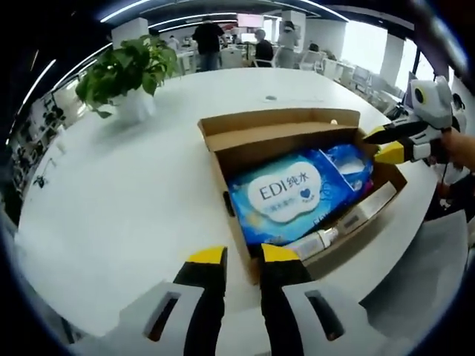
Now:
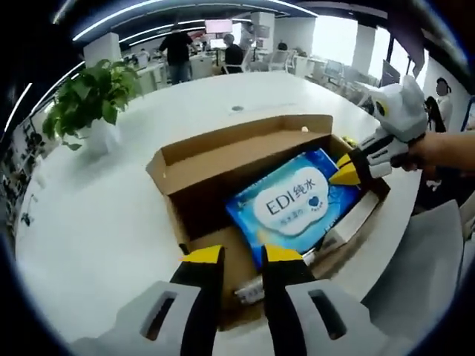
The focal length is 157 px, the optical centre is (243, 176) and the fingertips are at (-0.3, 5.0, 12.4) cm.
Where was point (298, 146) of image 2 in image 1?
[328, 133]
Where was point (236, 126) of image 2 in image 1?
[273, 110]
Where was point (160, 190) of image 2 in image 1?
[207, 146]
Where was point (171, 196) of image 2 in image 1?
[217, 153]
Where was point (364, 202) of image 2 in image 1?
[379, 192]
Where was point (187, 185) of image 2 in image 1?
[231, 146]
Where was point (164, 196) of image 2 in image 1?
[210, 152]
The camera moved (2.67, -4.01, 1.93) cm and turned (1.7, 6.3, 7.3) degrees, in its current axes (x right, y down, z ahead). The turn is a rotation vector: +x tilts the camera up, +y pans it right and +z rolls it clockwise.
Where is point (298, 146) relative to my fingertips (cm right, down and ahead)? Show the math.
Match in image 1: (328, 133)
Lens distortion: too large to triangulate
Estimated depth ≈ 22.7 cm
Right of the camera ≈ 8.5 cm
Down from the camera ≈ -4.6 cm
Offset = (right, down, depth) − fingertips = (8.5, -4.6, 22.7) − (-0.3, 5.0, 12.4) = (8.8, -9.6, 10.3) cm
Between the fingers? no
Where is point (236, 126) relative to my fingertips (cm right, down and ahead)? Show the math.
Match in image 1: (273, 110)
Lens distortion: too large to triangulate
Estimated depth ≈ 33.3 cm
Right of the camera ≈ -1.5 cm
Down from the camera ≈ -11.1 cm
Offset = (right, down, depth) − fingertips = (-1.5, -11.1, 33.3) − (-0.3, 5.0, 12.4) = (-1.2, -16.1, 20.9) cm
Between the fingers? no
